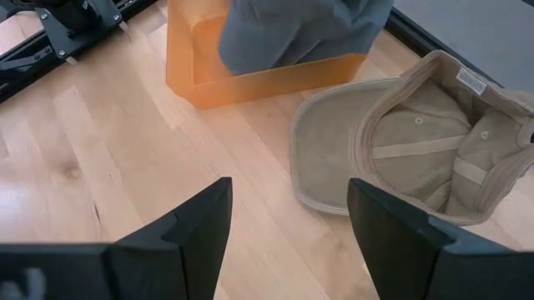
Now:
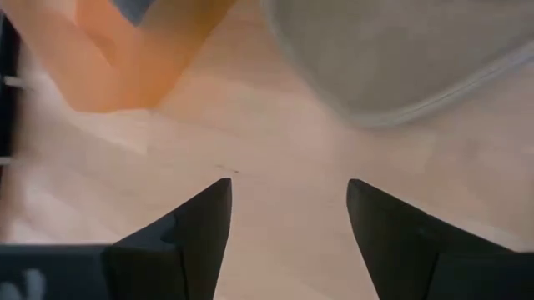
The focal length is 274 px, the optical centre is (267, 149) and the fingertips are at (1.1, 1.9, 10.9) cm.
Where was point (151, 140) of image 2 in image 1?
[182, 124]
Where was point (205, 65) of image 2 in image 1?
[245, 110]
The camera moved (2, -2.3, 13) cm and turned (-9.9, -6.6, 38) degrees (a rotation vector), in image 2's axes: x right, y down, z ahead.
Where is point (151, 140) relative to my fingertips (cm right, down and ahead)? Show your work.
In image 1: (182, 124)
Lens distortion: small
Without the rotation = (182, 124) rotated by (9.9, 6.6, -38) degrees = (200, 127)
Disparity in x = 200 - 151 = 49 px
Pixels from centre = 200 - 267 = -67 px
Depth = (focal length · move right - pixels from centre · move ahead) / disparity = (274 · 2 - (-67) · 13) / 49 = (548 - (-871)) / 49 = 1419 / 49 = 29.0 cm
Right of the camera = (x - centre x) · depth / focal length = (151 - 267) · 29.0 / 274 = -12.3 cm
Down from the camera = (y - centre y) · depth / focal length = (140 - 149) · 29.0 / 274 = -1.0 cm
From the fingertips = (right, down, depth) - fingertips = (-12.3, -1.0, 29.0) - (1.1, 1.9, 10.9) = (-13.4, -2.9, 18.1) cm
Would closing now pinch that exact spot? no
